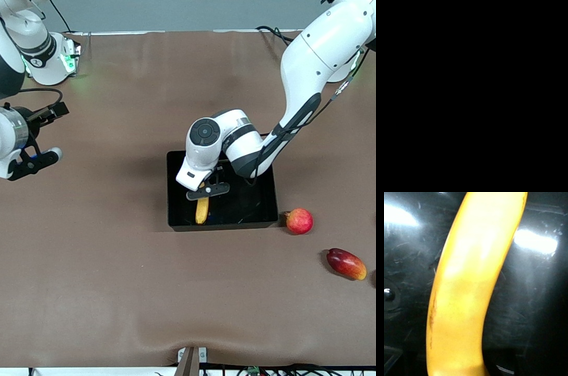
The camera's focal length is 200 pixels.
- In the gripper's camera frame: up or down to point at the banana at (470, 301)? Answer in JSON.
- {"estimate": "up"}
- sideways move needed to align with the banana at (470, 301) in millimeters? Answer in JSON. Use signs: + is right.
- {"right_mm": 10}
